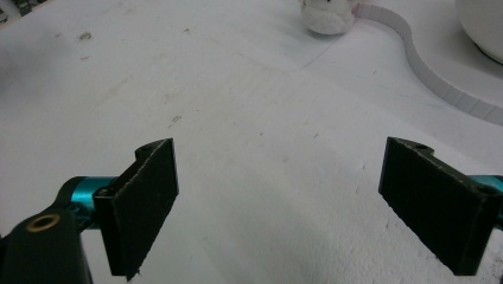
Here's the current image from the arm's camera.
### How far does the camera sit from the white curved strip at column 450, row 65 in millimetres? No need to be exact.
206 mm

